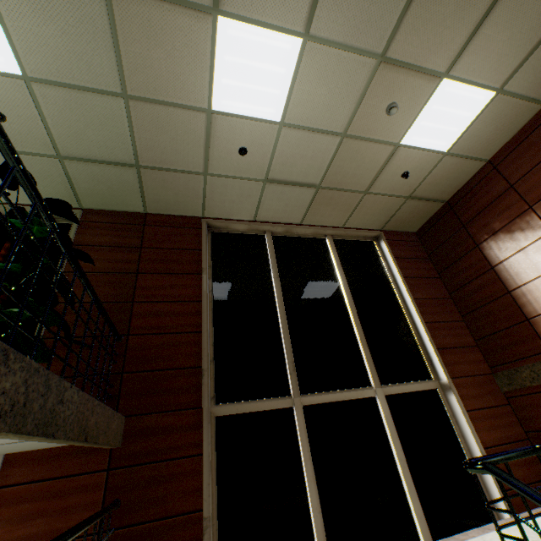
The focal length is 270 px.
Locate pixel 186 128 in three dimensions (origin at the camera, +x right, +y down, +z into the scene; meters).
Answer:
(-1.16, -1.95, 3.73)

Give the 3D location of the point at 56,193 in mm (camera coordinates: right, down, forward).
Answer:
(-3416, -1220, 4312)

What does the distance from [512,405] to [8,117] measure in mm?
8433

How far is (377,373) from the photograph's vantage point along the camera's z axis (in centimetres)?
448

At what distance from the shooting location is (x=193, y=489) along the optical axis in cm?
299

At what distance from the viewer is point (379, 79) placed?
139 inches

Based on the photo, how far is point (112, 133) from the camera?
3.64 metres

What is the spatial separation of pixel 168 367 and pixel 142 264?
172 centimetres

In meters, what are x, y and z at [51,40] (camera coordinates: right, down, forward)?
(-2.26, -2.37, 2.79)

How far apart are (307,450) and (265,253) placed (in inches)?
129

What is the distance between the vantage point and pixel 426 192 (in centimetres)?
543

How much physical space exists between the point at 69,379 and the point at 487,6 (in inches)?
255

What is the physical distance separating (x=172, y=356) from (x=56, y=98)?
3469 mm

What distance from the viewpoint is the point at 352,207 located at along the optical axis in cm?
551

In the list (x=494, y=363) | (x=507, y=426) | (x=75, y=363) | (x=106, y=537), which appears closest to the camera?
(x=106, y=537)

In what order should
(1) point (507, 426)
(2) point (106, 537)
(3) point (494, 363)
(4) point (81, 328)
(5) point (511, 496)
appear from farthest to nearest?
(3) point (494, 363) > (1) point (507, 426) > (4) point (81, 328) > (2) point (106, 537) > (5) point (511, 496)

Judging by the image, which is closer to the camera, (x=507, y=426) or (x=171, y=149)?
(x=171, y=149)

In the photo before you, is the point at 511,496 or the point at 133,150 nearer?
the point at 511,496

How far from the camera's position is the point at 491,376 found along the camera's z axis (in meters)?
4.79

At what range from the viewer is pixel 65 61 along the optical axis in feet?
9.66

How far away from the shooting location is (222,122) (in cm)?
372

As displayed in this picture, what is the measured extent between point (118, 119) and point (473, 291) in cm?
654

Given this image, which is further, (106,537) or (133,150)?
(133,150)
